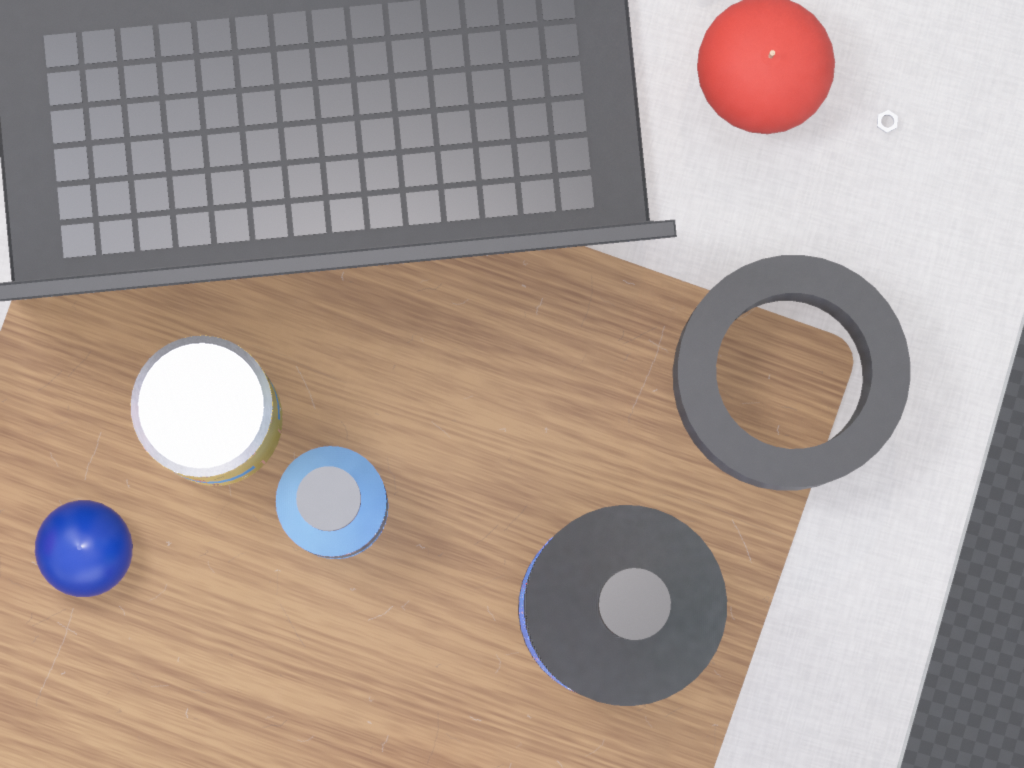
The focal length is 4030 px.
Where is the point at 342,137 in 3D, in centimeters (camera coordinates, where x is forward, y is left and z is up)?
(199.4, 8.4, 12.2)

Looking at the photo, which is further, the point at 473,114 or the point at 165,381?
the point at 473,114

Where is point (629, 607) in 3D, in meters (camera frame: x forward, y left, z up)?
(1.684, -0.049, -0.093)

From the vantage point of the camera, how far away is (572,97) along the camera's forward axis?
199.8cm

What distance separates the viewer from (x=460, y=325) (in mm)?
2002

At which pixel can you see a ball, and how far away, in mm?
[83,548], 1945 mm

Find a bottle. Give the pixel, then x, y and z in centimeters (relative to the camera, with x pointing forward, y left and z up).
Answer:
(623, 606), at (168.4, -4.7, -9.3)

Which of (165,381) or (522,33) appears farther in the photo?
(522,33)

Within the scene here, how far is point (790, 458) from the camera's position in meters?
1.95

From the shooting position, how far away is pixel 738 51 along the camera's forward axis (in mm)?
1955

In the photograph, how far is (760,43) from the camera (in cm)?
195.3

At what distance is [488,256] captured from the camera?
2005 millimetres

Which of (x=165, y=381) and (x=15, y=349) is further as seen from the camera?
(x=15, y=349)

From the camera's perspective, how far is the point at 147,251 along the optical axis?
199.0 centimetres

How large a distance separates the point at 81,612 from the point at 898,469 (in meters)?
0.41

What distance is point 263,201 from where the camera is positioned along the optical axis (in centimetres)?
199.3

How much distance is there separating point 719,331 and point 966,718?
871 mm

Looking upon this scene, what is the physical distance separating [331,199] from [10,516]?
0.22 m

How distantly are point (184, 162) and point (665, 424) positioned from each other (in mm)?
271
